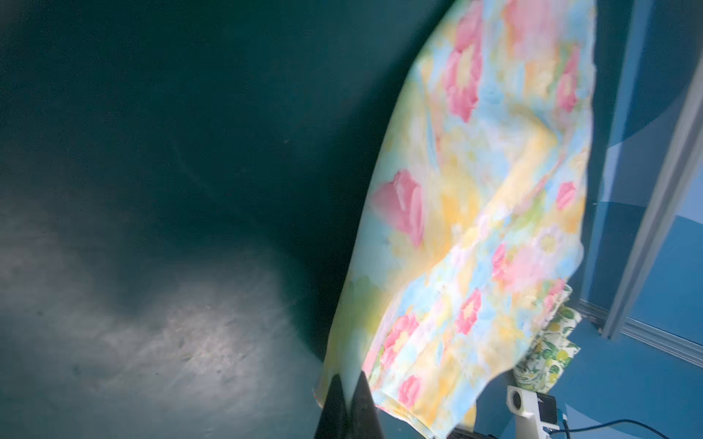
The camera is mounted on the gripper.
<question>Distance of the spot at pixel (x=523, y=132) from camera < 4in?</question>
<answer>no</answer>
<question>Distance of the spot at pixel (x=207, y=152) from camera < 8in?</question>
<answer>yes</answer>
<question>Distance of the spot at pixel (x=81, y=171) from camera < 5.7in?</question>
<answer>yes</answer>
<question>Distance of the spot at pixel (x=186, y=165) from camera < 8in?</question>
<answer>yes</answer>
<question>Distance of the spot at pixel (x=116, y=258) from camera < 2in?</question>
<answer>no</answer>
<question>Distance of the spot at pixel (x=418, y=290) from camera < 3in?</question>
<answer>no</answer>
